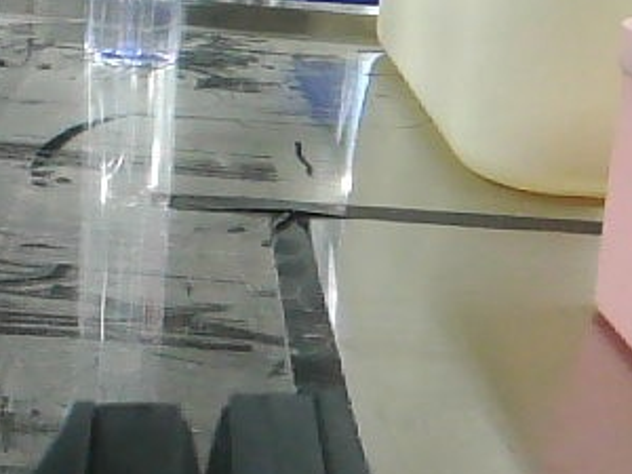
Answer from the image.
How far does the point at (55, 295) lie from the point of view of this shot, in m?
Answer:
Somewhere near 0.343 meters.
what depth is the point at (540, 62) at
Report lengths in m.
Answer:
Its depth is about 0.456 meters.
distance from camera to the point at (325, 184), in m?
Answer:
The camera is 0.476 meters from the point at (325, 184).
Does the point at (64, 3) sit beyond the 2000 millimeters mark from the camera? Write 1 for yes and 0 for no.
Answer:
0
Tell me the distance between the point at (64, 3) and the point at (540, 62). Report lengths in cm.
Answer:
Straight line: 42.1 centimeters.
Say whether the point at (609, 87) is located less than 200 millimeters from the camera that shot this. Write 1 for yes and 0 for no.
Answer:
0
